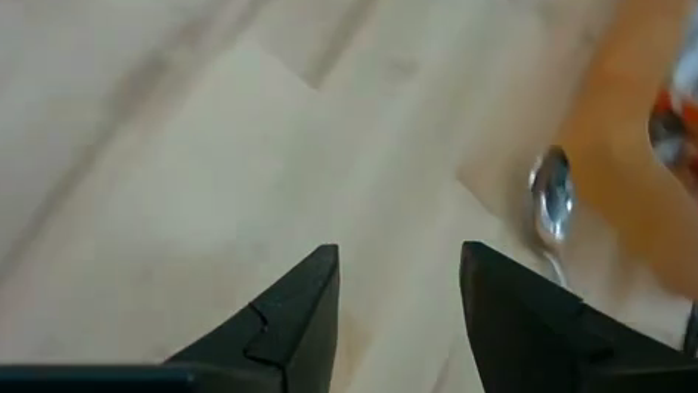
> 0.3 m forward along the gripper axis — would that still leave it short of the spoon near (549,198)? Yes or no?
no
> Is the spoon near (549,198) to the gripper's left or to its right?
right
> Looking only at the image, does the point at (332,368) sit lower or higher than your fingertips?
lower
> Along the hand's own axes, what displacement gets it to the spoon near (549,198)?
right: 0.098 m, down: 0.047 m, forward: 0.155 m
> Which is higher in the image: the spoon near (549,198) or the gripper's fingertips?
the spoon near (549,198)
